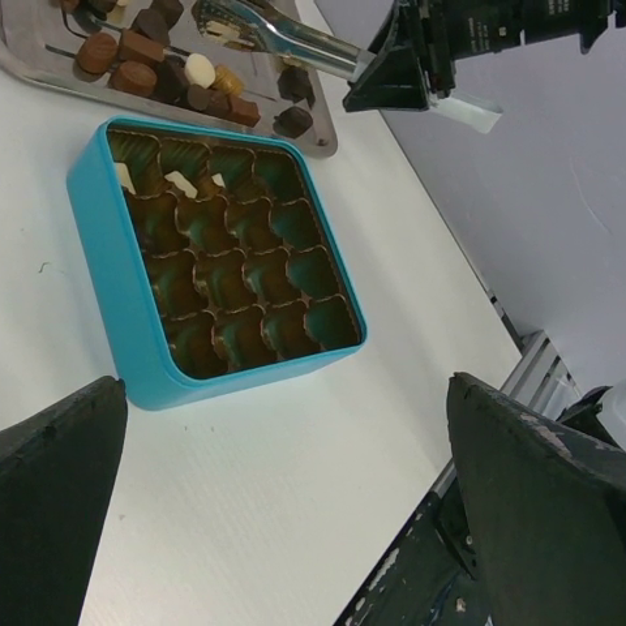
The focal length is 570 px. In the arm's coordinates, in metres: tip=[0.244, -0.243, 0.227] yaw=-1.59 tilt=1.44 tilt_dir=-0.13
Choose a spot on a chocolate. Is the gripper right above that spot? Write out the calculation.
Chocolate: at (134, 77)
Spot straight below the gripper: (37, 512)
Error right in the image ≈ 0.001 m
Error up in the image ≈ 0.324 m
Image right, in the arm's axes = (cos(yaw), sin(yaw)) = (cos(-1.59), sin(-1.59)) = (-0.019, -1.000)
Image up, in the arm's axes = (-sin(yaw), cos(yaw)) = (1.000, -0.019)
Move = error right × image right + error up × image up = 0.001 × (-0.019, -1.000) + 0.324 × (1.000, -0.019) = (0.324, -0.007) m
Goal = tip + move = (0.244, -0.243) + (0.324, -0.007) = (0.568, -0.250) m
Length of the move = √(0.324² + (-0.007)²) = 0.324 m
Lined up (within 0.02 m)? 0.324 ≥ 0.02, so no
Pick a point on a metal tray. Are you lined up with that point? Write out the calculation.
Metal tray: at (31, 35)
Spot straight below the gripper: (37, 512)
Error right in the image ≈ -0.075 m
Error up in the image ≈ 0.325 m
Image right, in the arm's axes = (cos(yaw), sin(yaw)) = (cos(-1.59), sin(-1.59)) = (-0.019, -1.000)
Image up, in the arm's axes = (-sin(yaw), cos(yaw)) = (1.000, -0.019)
Move = error right × image right + error up × image up = -0.075 × (-0.019, -1.000) + 0.325 × (1.000, -0.019) = (0.326, 0.069) m
Goal = tip + move = (0.244, -0.243) + (0.326, 0.069) = (0.570, -0.174) m
Length of the move = √(0.326² + 0.069²) = 0.333 m
Lined up (within 0.02 m)? 0.333 ≥ 0.02, so no
